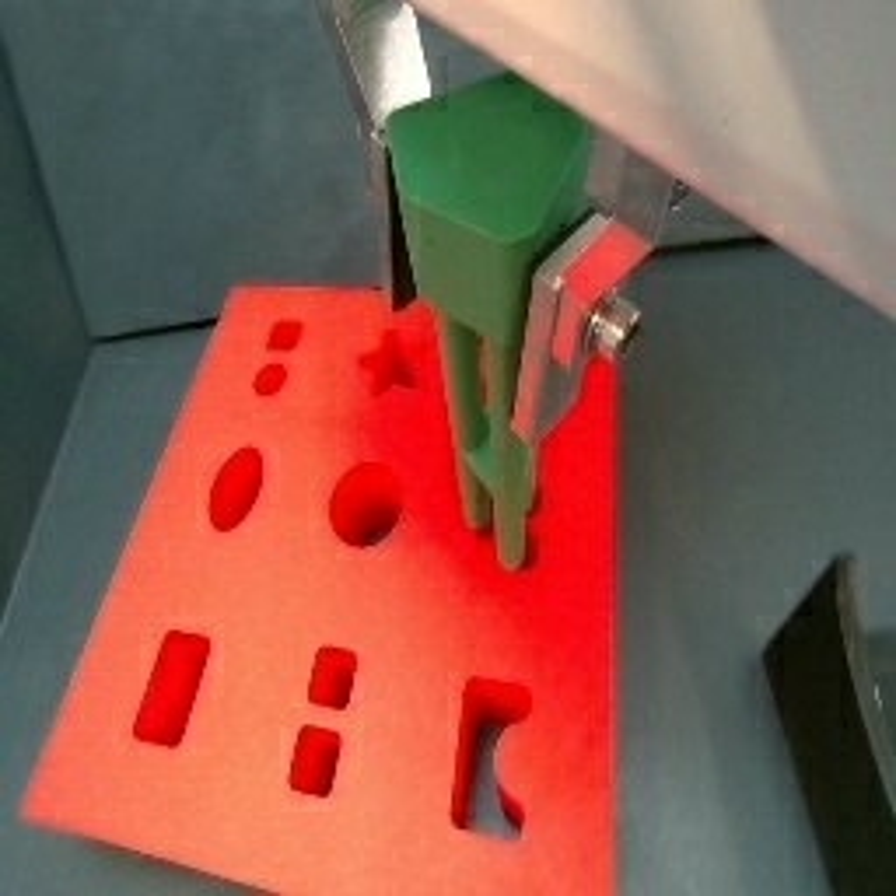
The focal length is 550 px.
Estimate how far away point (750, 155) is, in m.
0.07
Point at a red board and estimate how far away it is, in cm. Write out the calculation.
Pixel: (299, 649)
Edge pixels: (132, 535), (612, 677)
Apparent size = sqrt((612 - 132)**2 + (677 - 535)**2) = 501 px
Real size ~ 22.8 cm
Distance from the camera = focal length * real size / apparent size = 550 * 22.8 / 501 = 25.0 cm
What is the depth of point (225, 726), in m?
0.22
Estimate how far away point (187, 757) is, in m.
0.22
